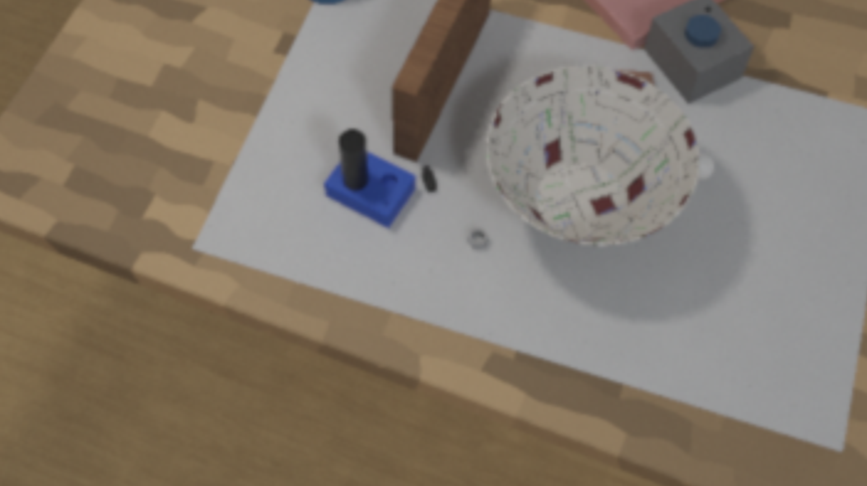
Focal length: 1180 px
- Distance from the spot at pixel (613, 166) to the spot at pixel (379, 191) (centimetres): 20.9 centimetres
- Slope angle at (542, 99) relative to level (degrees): 60 deg
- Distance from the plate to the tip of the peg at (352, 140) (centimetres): 6.2 centimetres
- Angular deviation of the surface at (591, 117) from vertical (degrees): 31 deg
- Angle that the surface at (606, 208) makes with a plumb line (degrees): 89 deg
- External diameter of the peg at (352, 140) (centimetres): 2.4 centimetres
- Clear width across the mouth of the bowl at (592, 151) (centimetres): 17.0 centimetres
